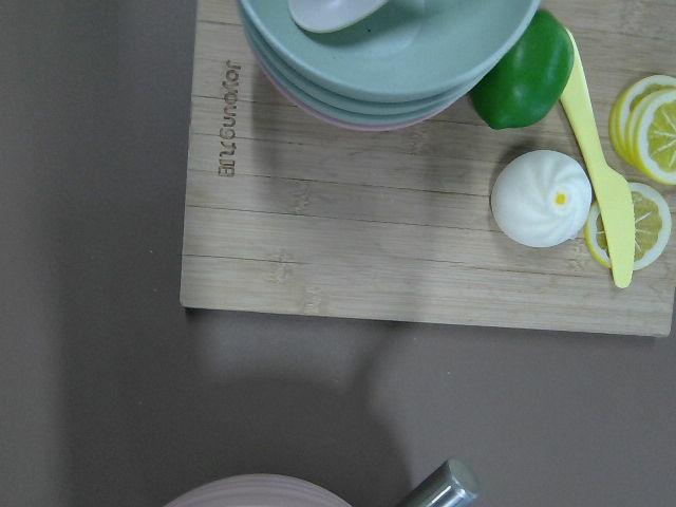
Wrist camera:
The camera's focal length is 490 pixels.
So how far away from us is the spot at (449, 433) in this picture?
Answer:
roughly 34.4 centimetres
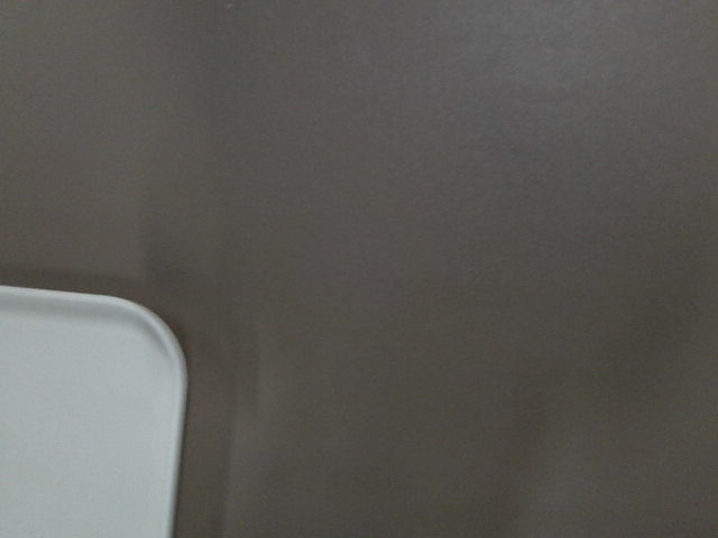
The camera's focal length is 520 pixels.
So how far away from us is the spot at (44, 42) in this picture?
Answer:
roughly 22.2 centimetres
